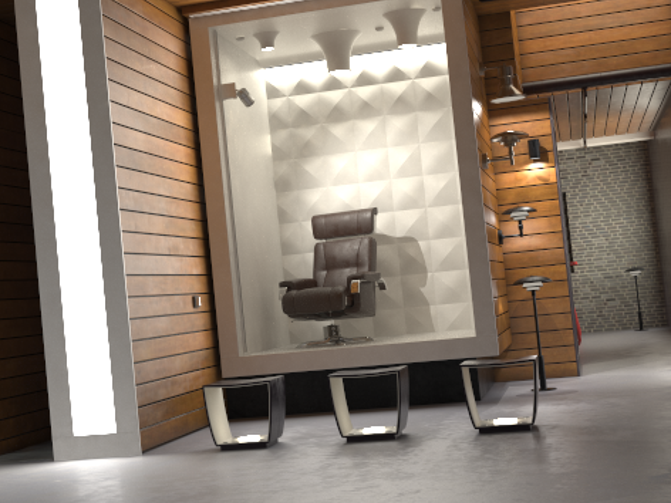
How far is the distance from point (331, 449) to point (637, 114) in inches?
326

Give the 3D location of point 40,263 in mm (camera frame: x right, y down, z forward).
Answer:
(-1815, 75, 7650)

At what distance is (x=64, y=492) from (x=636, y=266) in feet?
43.1

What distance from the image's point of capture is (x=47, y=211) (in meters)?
7.65

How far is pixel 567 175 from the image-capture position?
18.2m

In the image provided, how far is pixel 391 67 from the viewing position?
10.7m

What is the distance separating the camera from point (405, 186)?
10681mm

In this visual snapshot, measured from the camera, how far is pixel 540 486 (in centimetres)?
511

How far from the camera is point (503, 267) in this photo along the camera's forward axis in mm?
10517

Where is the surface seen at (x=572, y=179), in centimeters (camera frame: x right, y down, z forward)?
(336, -102, 1819)

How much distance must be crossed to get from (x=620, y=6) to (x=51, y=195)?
633cm

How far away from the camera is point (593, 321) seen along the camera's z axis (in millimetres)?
18111

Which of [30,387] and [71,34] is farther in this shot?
[30,387]

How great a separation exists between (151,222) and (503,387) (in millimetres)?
3423

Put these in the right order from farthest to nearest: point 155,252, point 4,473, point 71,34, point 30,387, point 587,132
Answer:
point 587,132 > point 30,387 > point 155,252 > point 71,34 > point 4,473

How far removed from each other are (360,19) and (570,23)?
121 inches

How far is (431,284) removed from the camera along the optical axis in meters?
10.6

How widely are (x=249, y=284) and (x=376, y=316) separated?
1.45 m

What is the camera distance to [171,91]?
8844 mm

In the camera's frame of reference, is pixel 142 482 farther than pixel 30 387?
No

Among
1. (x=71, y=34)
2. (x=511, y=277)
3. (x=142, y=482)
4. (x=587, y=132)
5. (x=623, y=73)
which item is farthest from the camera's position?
(x=587, y=132)

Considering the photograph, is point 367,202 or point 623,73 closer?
point 367,202

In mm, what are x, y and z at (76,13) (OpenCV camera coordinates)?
(-1593, -1462, 7638)
